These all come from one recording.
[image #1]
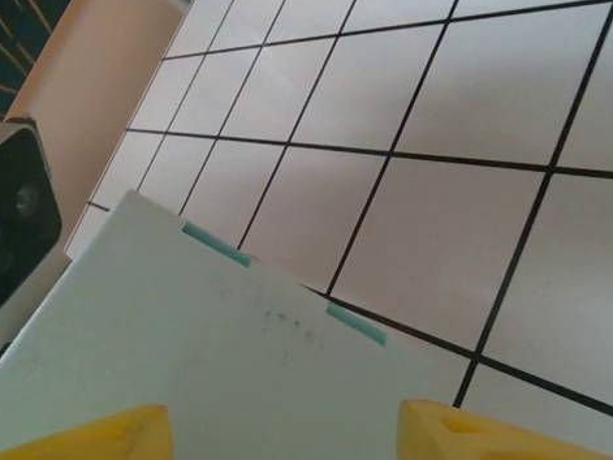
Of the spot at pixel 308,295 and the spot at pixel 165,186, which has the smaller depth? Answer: Out of the spot at pixel 308,295 and the spot at pixel 165,186, closest to the camera is the spot at pixel 308,295.
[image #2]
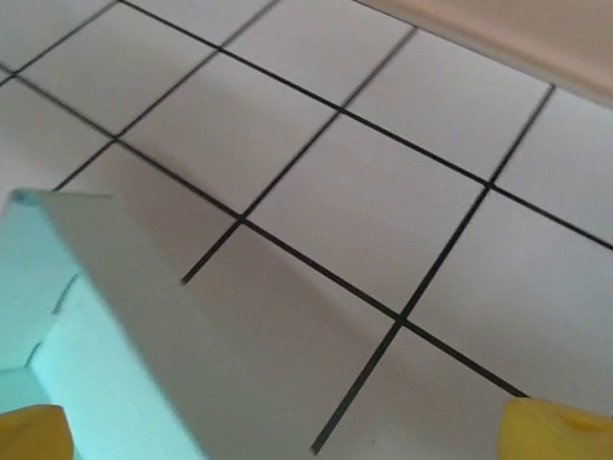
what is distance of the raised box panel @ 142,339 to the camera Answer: The distance between the lens and the raised box panel @ 142,339 is 149 millimetres.
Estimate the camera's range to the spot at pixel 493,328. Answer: The depth at the spot at pixel 493,328 is 253 millimetres.
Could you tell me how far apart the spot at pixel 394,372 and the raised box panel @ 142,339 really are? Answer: The 3D distance between the spot at pixel 394,372 and the raised box panel @ 142,339 comes to 132 millimetres.
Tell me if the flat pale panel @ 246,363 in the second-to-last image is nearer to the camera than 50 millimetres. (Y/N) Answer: N
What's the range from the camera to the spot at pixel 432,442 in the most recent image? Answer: The spot at pixel 432,442 in the most recent image sits 224 millimetres from the camera.
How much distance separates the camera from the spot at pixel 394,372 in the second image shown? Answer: From the look of it, the spot at pixel 394,372 in the second image shown is 240 millimetres from the camera.
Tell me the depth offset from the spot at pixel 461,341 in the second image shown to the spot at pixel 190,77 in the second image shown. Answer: Seen from the camera, the spot at pixel 190,77 in the second image shown lies further off than the spot at pixel 461,341 in the second image shown by about 90 millimetres.
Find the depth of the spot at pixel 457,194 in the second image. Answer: Relative to the camera, the spot at pixel 457,194 in the second image sits at a depth of 295 millimetres.
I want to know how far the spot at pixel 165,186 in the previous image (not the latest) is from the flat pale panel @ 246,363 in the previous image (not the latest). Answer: The actual distance between the spot at pixel 165,186 in the previous image (not the latest) and the flat pale panel @ 246,363 in the previous image (not the latest) is close to 405 millimetres.
